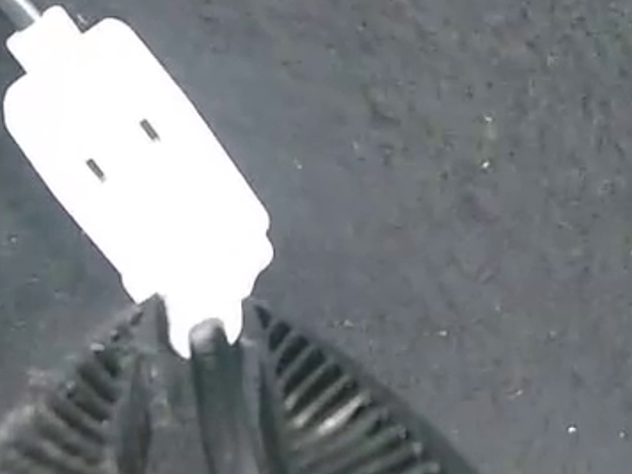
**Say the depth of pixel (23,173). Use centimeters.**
About 15.4 centimeters

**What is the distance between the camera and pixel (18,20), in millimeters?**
About 143 millimeters

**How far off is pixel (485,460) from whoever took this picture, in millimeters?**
About 215 millimeters

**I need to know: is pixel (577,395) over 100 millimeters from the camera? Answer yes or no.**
Yes

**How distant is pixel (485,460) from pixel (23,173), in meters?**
About 0.137 meters

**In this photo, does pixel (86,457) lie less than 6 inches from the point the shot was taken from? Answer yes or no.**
Yes

